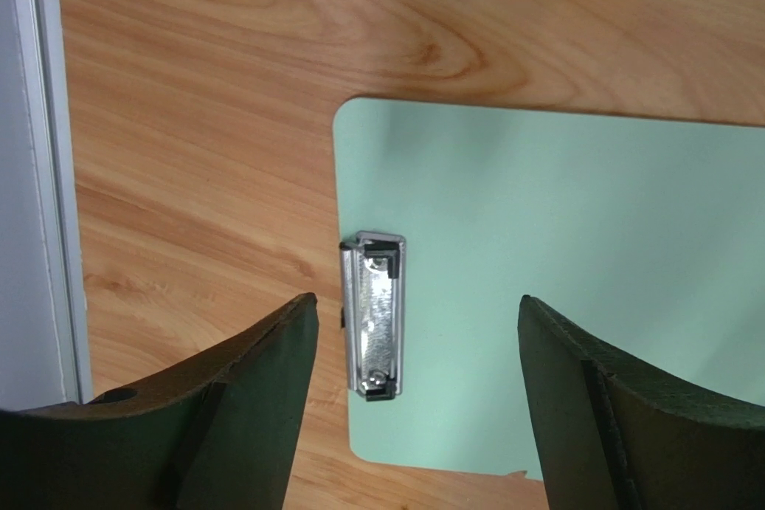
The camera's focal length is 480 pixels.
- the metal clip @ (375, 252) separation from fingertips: 7.0 cm.
